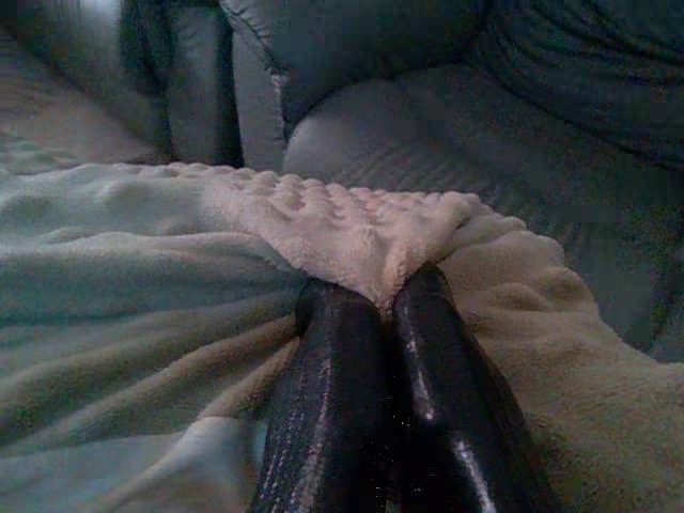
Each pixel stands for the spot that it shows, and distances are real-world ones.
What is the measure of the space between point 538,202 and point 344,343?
0.609 metres

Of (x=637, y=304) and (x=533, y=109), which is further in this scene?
(x=533, y=109)

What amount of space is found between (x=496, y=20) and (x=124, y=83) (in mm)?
777

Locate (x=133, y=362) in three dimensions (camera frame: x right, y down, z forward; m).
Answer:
(-0.044, 0.023, 0.090)

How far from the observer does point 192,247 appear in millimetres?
103

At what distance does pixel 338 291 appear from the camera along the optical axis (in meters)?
0.085

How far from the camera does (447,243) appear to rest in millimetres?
117

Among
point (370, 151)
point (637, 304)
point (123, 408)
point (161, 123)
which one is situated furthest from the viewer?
point (161, 123)

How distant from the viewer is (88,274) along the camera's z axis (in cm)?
9.6

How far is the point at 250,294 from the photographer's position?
4.09 inches

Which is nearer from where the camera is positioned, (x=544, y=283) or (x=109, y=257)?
(x=109, y=257)

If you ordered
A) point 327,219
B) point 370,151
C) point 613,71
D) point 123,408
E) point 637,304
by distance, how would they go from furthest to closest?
point 613,71 → point 370,151 → point 637,304 → point 327,219 → point 123,408

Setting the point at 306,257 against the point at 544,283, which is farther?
the point at 544,283

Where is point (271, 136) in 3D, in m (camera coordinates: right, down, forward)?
(-0.124, -0.207, 0.774)

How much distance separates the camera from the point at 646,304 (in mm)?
522

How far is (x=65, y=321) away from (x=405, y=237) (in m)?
0.079

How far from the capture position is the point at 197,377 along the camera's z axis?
3.56 inches

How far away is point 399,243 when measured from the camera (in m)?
0.099

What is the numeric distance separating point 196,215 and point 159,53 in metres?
0.890

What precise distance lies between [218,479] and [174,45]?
928 mm

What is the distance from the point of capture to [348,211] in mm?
135

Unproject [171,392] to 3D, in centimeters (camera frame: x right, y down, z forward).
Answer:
(-3.4, 2.8, 8.7)
